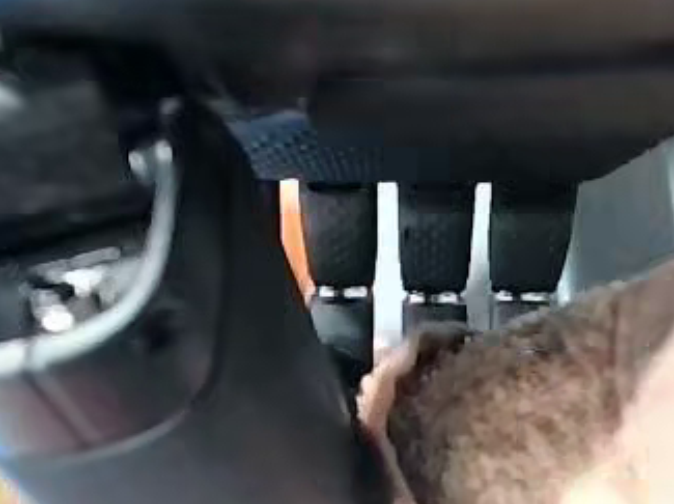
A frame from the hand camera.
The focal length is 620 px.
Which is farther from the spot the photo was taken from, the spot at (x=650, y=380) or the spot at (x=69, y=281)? the spot at (x=650, y=380)
